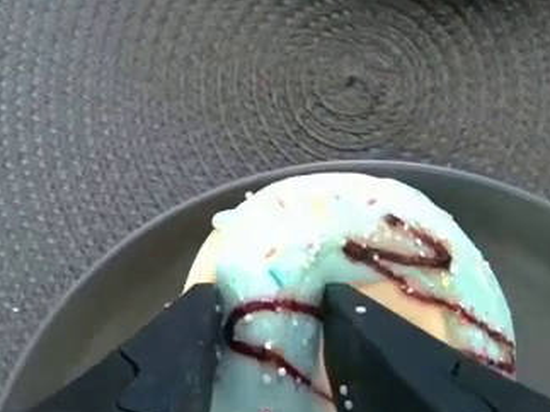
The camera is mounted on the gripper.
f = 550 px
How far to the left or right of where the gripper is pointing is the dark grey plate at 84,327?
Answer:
1.8 inches to the left
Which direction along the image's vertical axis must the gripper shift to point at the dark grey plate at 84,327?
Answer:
down
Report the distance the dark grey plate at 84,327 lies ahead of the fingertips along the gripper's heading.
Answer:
approx. 1.6 inches
